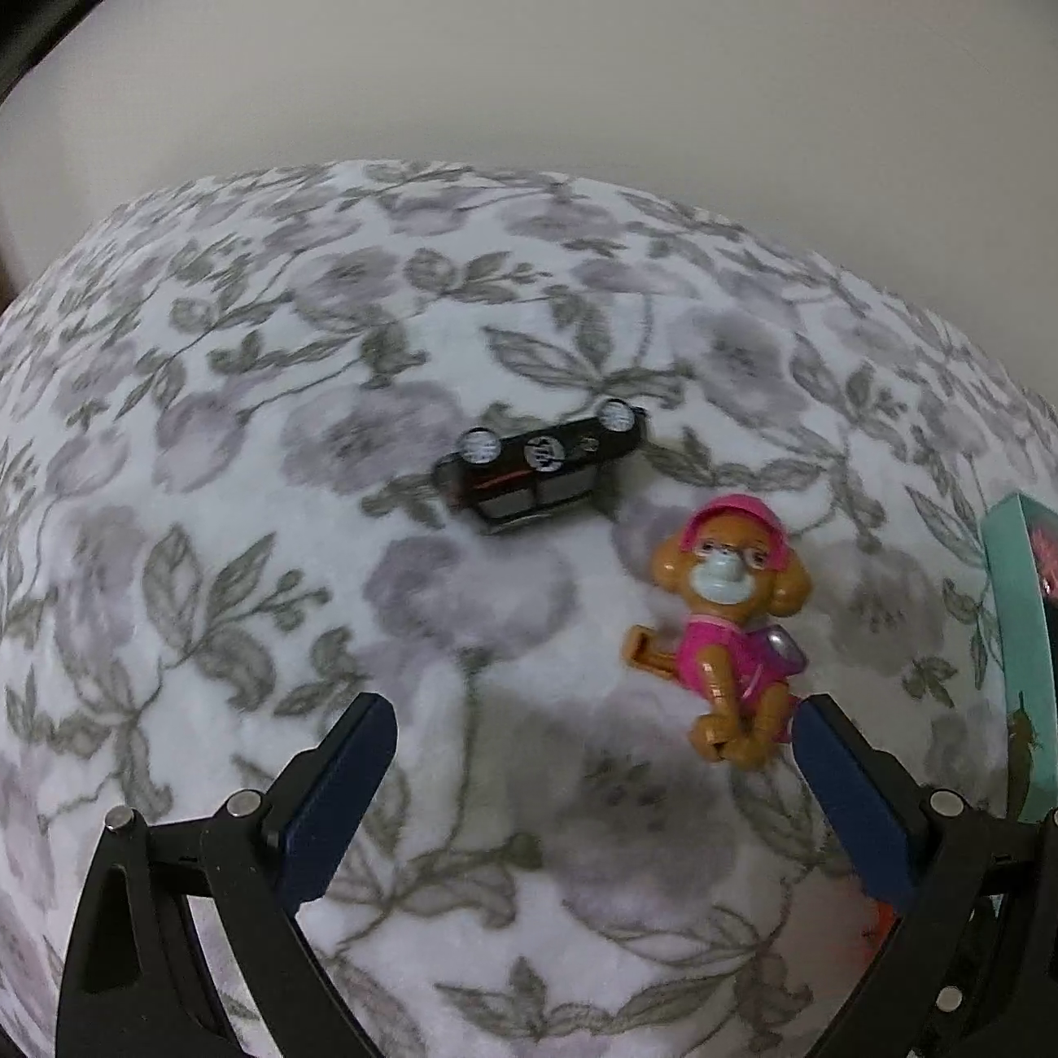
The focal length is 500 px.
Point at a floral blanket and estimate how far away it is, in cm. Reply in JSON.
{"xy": [513, 286], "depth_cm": 22.2}
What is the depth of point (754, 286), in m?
0.261
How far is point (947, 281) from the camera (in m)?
0.297
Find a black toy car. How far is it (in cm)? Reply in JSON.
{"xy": [545, 477], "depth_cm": 14.4}
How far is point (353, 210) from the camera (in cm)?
24.7
